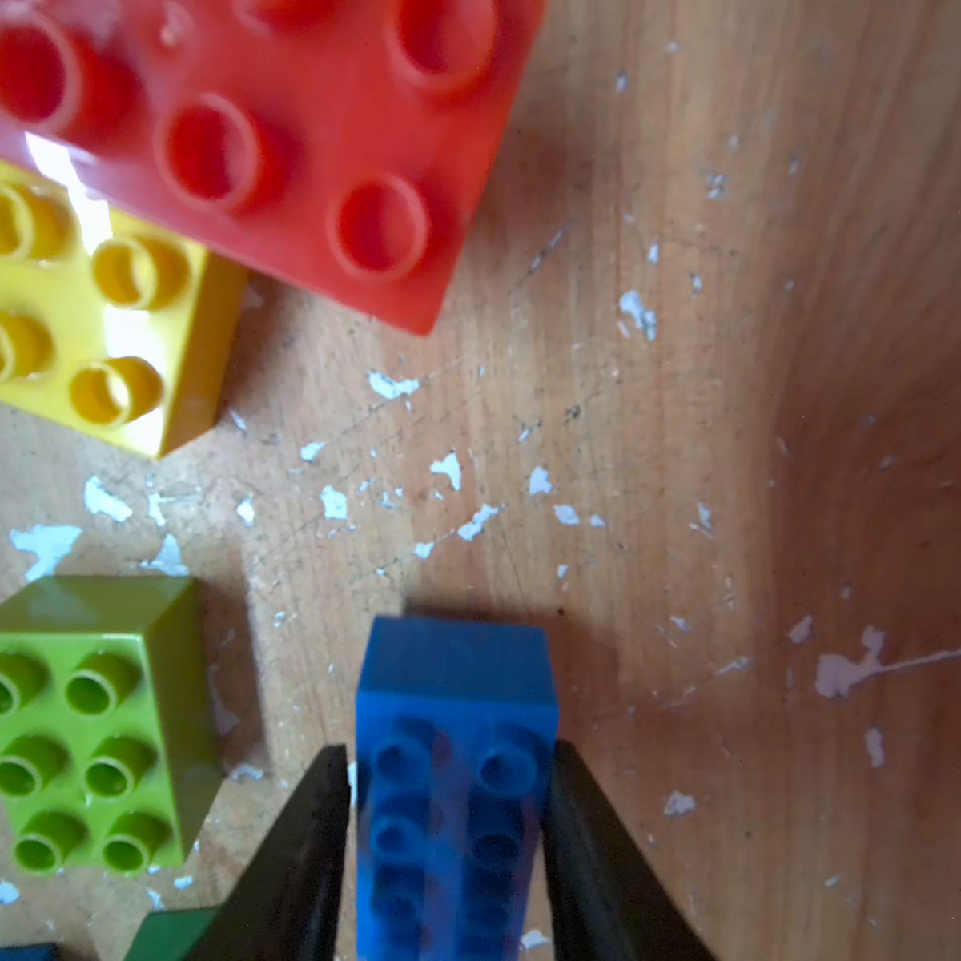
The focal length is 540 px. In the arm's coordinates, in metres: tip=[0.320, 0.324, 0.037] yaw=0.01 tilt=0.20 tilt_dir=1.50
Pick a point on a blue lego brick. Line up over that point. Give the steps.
Blue lego brick: pixel (454, 749)
Where the gripper would land: (450, 776)
Error right in the image ≈ 0.000 m
Error up in the image ≈ 0.011 m
Image right, in the arm's axes = (cos(yaw), sin(yaw)) = (cos(0.01), sin(0.01)) = (1.000, 0.010)
Image up, in the arm's axes = (-sin(yaw), cos(yaw)) = (-0.010, 1.000)
Move = error right × image right + error up × image up = 0.000 × (1.000, 0.010) + 0.011 × (-0.010, 1.000) = (0.000, 0.011) m
New position = tip + move = (0.320, 0.324) + (0.000, 0.011) = (0.320, 0.335) m
Distance to move = √(0.000² + 0.011²) = 0.011 m
Lined up to begin with (within 0.02 m)? 0.011 < 0.02, so yes
